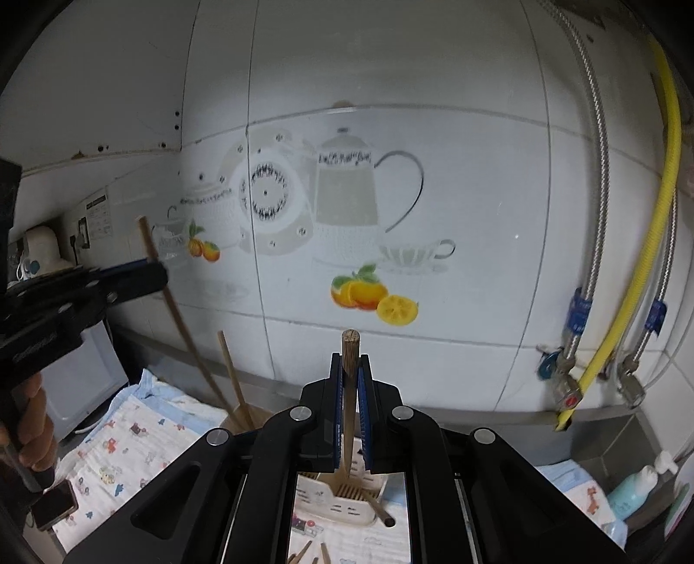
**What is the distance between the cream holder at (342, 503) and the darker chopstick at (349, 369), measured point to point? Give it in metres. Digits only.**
0.224

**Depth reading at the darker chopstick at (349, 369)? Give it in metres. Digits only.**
0.114

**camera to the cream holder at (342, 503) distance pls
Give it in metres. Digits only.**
0.226

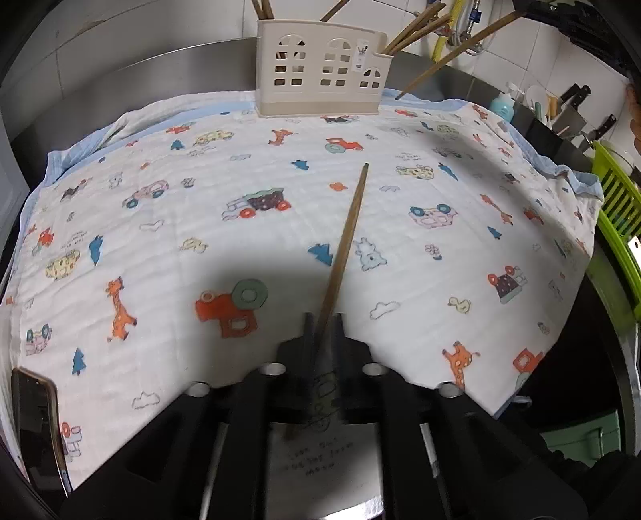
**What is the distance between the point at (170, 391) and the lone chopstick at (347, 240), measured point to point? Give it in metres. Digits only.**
0.152

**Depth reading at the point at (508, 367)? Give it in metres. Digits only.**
0.126

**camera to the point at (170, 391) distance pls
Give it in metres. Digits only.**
0.100

